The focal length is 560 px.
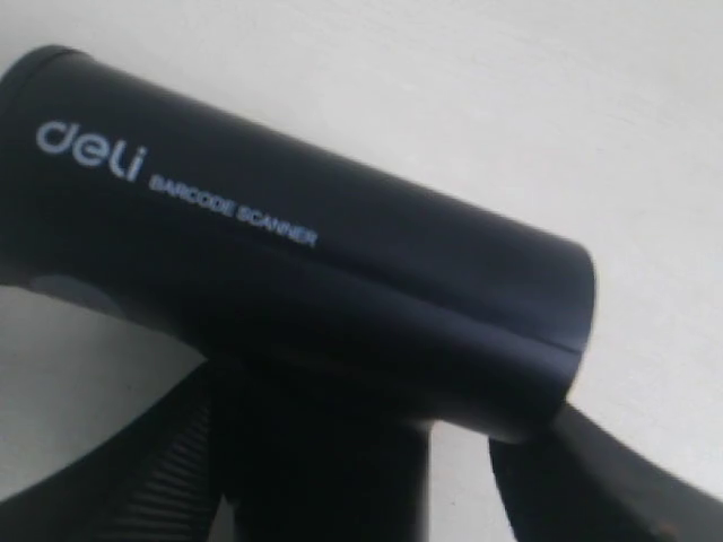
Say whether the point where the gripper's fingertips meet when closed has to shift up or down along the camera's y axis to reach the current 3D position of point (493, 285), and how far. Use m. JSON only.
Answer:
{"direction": "up", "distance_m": 0.028}

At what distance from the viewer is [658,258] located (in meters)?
0.159

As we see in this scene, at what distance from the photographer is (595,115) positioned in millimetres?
164

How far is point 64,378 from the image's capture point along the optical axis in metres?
0.140

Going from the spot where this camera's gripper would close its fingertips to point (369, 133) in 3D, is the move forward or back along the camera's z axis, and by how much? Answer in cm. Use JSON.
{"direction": "forward", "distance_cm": 3.7}

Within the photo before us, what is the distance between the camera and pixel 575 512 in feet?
0.260

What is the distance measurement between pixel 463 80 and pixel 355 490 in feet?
0.381

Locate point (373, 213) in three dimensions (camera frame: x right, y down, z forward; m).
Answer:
(0.002, -0.005, 0.085)

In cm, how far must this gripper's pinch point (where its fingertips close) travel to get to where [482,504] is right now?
4.6

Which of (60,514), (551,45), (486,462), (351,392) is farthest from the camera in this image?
(551,45)

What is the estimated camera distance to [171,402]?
0.096 meters

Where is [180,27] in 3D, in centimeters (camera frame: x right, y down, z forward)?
(-5.0, -6.2, 15.7)

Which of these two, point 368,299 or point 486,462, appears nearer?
point 368,299

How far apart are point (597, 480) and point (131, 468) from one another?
0.063 metres

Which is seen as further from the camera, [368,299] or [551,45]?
[551,45]

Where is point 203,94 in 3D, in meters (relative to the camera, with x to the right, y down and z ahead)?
(-0.043, -0.043, 0.155)

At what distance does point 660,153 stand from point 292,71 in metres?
0.109

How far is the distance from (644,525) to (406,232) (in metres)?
0.047

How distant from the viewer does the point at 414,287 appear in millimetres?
82

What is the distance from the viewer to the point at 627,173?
162 mm

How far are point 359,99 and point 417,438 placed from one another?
96 millimetres

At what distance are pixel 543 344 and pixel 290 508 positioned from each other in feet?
0.168

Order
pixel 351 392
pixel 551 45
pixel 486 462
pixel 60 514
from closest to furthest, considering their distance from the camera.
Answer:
pixel 60 514 < pixel 351 392 < pixel 486 462 < pixel 551 45

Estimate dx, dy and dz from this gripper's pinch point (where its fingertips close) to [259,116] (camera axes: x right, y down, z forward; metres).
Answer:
(-0.030, -0.070, 0.035)

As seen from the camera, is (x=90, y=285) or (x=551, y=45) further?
(x=551, y=45)

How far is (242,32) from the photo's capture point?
15.9 cm

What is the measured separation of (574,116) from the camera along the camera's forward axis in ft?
0.536
